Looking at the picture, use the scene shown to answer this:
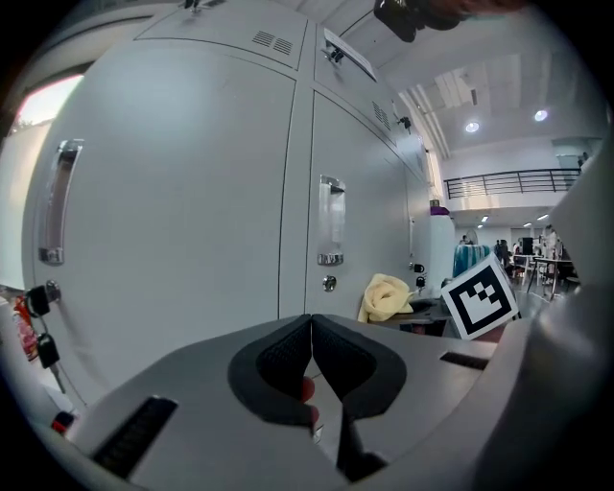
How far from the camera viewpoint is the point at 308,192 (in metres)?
0.15

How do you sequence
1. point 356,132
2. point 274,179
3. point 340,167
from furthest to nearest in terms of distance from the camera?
1. point 356,132
2. point 340,167
3. point 274,179

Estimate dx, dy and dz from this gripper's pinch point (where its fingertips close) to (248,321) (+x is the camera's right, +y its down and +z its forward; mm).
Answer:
(-62, 17, 8)

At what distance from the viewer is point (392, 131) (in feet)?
0.98

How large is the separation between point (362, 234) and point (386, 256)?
8.7cm

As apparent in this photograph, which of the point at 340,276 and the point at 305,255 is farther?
the point at 340,276

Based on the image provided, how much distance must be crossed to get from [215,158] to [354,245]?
0.19 meters

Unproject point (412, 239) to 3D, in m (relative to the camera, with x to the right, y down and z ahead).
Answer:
(0.272, -0.016, 0.334)

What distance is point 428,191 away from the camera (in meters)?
0.48

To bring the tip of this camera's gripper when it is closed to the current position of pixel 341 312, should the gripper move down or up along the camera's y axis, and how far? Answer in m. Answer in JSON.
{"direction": "down", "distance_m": 0.038}

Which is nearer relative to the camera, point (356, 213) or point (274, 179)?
point (274, 179)

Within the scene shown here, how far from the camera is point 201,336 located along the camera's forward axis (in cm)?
9.4

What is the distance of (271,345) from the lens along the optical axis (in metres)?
0.07

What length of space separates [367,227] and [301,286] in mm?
138

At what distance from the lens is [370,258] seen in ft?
0.72

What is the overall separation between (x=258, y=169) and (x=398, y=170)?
1.096ft

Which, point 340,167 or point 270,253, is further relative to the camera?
point 340,167

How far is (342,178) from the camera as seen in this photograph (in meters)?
0.18

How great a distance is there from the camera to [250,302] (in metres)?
0.12

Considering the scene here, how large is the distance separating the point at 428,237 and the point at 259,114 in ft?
1.99

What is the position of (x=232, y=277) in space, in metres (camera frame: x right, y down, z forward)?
(-0.063, 0.027, 0.111)

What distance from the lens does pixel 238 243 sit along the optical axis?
114 mm

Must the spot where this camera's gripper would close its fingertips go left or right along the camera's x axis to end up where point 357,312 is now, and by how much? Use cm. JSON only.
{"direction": "right", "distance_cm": 6.7}

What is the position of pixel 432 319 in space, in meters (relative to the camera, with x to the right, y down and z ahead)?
(0.143, 0.087, 0.127)

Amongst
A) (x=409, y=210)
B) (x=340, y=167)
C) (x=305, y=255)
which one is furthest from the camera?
(x=409, y=210)

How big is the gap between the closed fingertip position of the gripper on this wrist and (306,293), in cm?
4.4

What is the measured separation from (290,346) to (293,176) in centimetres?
14.7
